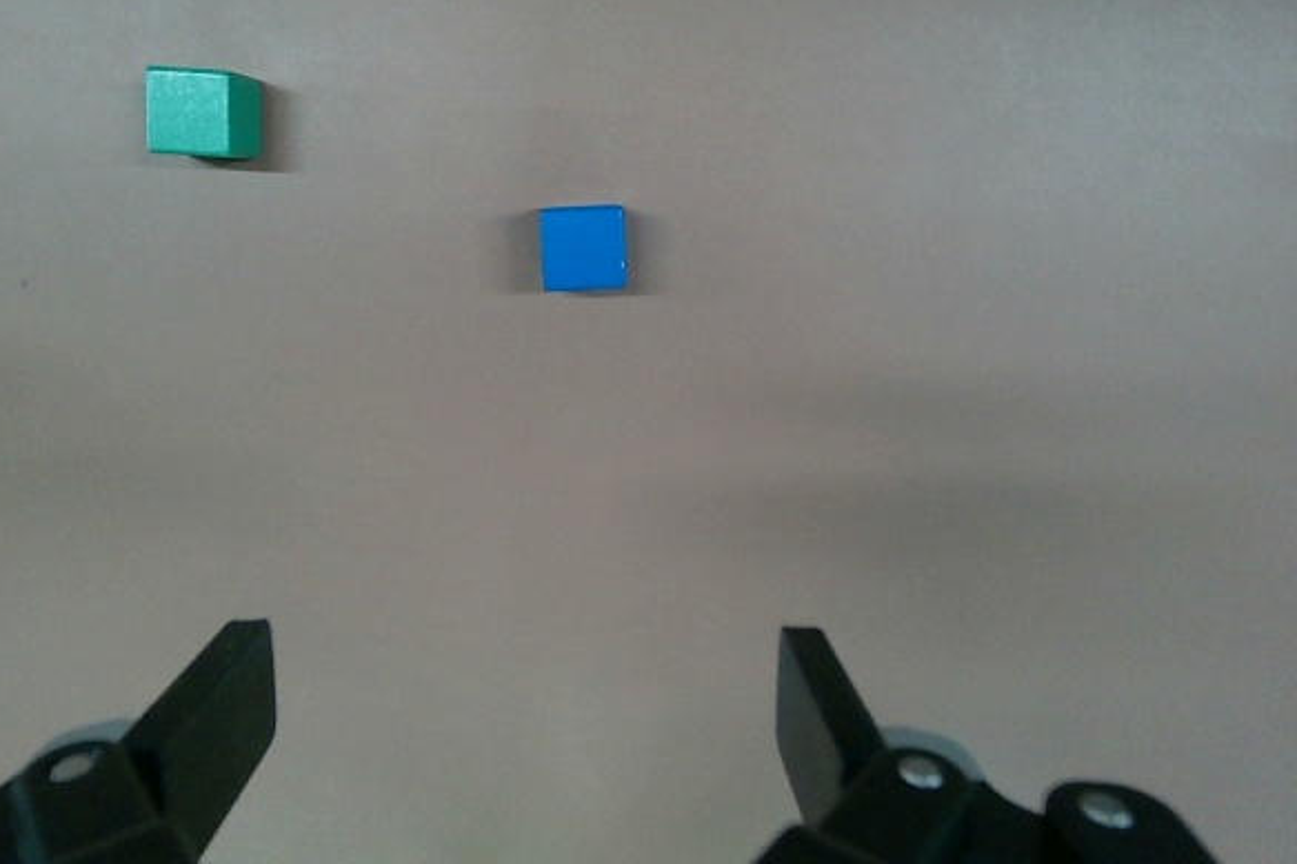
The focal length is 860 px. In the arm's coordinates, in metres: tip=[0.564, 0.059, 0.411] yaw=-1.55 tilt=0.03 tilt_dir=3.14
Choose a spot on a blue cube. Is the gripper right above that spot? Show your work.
Blue cube: pixel (587, 252)
Where the gripper would land: (569, 333)
Offset right in the picture ~ 0.012 m
Offset up in the picture ~ 0.056 m
Picture right, in the arm's axes = (cos(yaw), sin(yaw)) = (cos(-1.55), sin(-1.55)) = (0.021, -1.000)
Picture up, in the arm's axes = (-sin(yaw), cos(yaw)) = (1.000, 0.021)
Move = offset right * picture right + offset up * picture up = 0.012 * (0.021, -1.000) + 0.056 * (1.000, 0.021) = (0.056, -0.011) m
Target = tip + move = (0.564, 0.059) + (0.056, -0.011) = (0.620, 0.048) m
Distance to move = sqrt(0.056**2 + (-0.011)**2) = 0.057 m
Lined up (within 0.02 m)? 0.057 >= 0.02, so no
